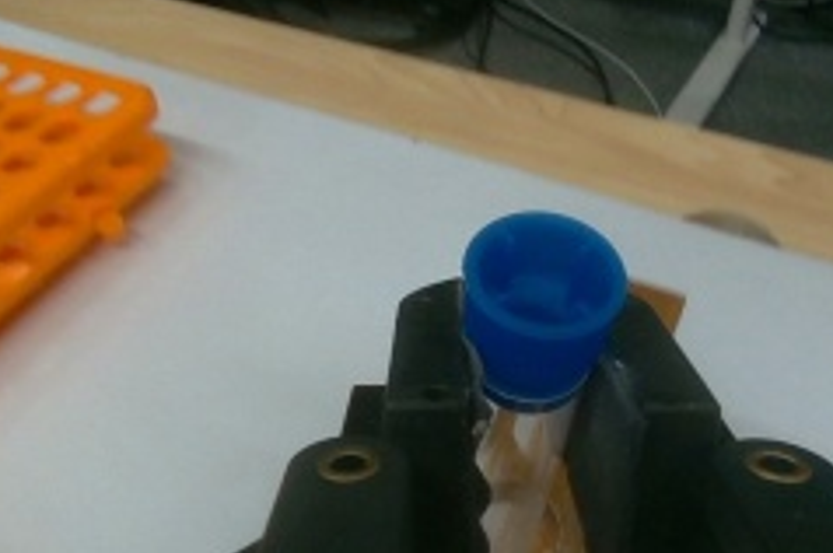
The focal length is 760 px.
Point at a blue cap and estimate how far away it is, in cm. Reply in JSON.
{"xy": [544, 267], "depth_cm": 9.0}
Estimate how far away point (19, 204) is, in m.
0.281
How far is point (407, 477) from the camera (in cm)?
6.9
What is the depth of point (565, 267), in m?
0.090
